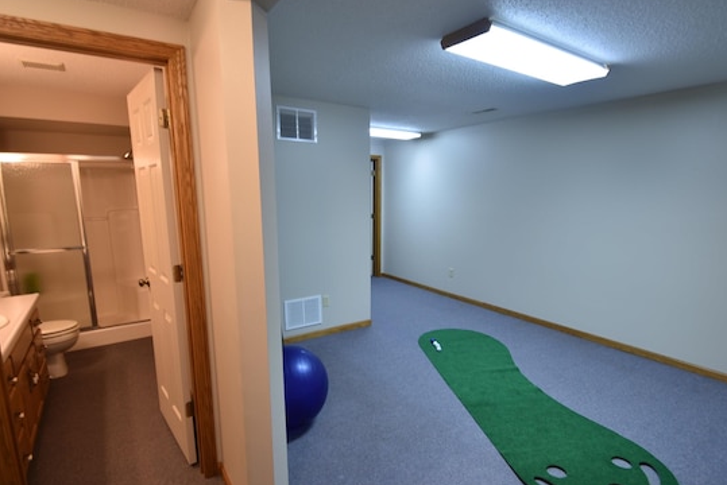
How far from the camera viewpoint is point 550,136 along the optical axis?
3.86 m

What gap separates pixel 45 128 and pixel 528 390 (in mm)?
4793

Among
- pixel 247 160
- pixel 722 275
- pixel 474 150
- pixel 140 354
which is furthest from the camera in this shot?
pixel 474 150

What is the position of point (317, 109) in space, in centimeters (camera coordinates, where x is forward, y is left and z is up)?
(362, 46, 133)

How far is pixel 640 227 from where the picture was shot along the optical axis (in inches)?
127

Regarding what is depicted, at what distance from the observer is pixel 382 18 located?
177 cm

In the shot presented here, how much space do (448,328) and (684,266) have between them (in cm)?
223

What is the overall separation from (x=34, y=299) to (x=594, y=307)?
4933 mm

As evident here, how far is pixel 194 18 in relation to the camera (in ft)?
5.28

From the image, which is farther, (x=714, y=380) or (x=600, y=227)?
(x=600, y=227)

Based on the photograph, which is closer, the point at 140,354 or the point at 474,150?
the point at 140,354

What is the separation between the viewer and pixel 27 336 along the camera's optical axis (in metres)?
2.34

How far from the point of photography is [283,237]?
11.7 ft

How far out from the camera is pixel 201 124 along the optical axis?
1660mm

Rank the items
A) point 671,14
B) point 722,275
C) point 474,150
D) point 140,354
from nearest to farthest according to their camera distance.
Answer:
point 671,14 < point 722,275 < point 140,354 < point 474,150

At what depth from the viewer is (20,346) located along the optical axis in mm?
2128

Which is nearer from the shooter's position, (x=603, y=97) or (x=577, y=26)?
(x=577, y=26)

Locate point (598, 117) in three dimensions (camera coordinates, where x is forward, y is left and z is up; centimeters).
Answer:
(345, -232, 123)

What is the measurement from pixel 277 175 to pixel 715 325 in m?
4.03

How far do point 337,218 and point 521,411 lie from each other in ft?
8.03

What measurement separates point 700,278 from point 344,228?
3243mm

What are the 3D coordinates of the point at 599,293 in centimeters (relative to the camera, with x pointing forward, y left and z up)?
(353, -242, -52)

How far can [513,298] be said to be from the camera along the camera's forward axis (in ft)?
14.3
